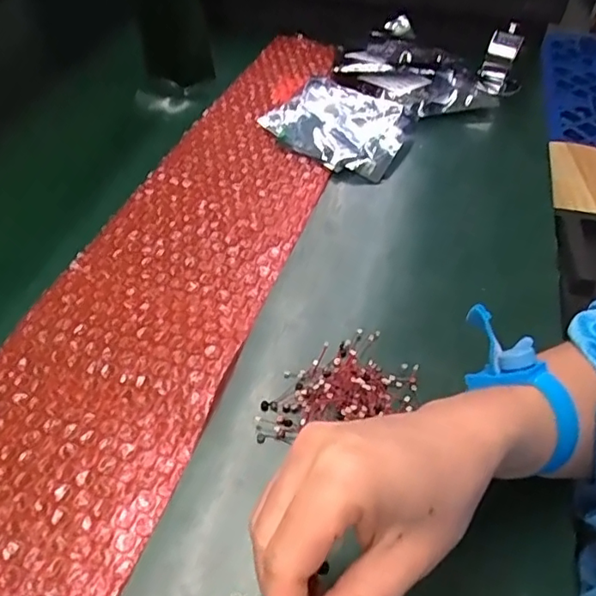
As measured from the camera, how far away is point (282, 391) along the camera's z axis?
0.326m

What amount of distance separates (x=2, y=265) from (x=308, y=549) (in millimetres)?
546

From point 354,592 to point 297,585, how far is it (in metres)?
0.021

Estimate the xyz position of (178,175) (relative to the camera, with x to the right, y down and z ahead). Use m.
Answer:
(-0.101, -0.103, 0.460)

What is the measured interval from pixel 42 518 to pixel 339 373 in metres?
0.174

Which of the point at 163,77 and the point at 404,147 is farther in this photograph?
the point at 163,77

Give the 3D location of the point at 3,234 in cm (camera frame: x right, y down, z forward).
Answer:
(-31.4, -6.8, 58.6)

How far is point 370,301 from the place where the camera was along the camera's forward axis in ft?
1.223

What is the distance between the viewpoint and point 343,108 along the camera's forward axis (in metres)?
0.508

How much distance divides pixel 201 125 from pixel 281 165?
9.9 centimetres

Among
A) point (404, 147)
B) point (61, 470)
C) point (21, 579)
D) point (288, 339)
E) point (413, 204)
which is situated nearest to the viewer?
point (21, 579)

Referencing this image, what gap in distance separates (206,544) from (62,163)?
0.435 metres

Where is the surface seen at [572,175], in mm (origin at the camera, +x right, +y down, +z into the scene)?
(523, -233, 1044)

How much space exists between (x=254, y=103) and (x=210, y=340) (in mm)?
293

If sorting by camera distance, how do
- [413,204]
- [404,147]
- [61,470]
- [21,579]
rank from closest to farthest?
[21,579]
[61,470]
[413,204]
[404,147]

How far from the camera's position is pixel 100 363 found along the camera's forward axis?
326 mm

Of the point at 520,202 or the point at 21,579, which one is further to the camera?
the point at 520,202

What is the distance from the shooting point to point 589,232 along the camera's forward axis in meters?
0.638

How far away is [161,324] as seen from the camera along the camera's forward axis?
1.137ft

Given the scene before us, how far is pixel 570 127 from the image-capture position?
5.996 ft

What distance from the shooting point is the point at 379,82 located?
0.547 m

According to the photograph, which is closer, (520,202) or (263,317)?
(263,317)

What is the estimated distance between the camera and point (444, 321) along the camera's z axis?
0.357 m
